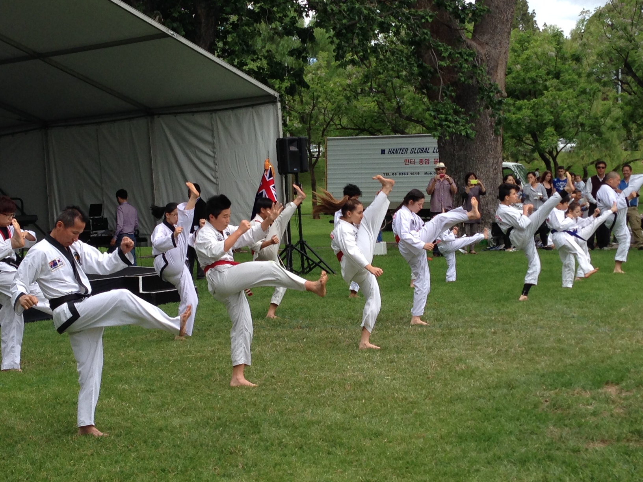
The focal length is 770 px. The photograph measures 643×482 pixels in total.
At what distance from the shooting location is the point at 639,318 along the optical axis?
9.52 m

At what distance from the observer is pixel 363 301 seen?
12.3 meters

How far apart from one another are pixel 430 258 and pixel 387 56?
472 cm

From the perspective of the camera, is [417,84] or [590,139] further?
[590,139]

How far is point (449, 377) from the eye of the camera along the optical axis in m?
7.25

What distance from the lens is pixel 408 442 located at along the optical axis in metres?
5.54

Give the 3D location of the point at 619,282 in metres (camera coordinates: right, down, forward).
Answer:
(4.83, 0.68, 12.43)

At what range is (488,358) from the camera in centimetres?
793

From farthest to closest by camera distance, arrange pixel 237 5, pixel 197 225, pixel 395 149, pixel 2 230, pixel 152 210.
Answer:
pixel 395 149 > pixel 237 5 > pixel 197 225 > pixel 152 210 > pixel 2 230

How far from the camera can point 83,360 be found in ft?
19.3

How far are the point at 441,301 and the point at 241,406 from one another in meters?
5.89

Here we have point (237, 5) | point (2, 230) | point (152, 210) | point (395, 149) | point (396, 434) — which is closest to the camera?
point (396, 434)

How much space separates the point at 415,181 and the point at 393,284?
12.6 m

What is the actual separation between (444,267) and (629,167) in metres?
4.09

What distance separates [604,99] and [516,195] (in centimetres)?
3265

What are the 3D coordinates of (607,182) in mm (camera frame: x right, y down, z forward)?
(5384, -1109, 14453)

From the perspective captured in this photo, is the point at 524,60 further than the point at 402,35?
Yes

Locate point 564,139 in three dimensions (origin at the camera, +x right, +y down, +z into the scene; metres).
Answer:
(9.45, -3.95, 29.84)

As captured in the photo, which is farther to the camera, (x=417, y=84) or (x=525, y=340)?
(x=417, y=84)

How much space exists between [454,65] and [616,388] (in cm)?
1195

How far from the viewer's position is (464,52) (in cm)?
1719

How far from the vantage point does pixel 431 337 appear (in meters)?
9.19

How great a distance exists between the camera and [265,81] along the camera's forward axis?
20.1 metres
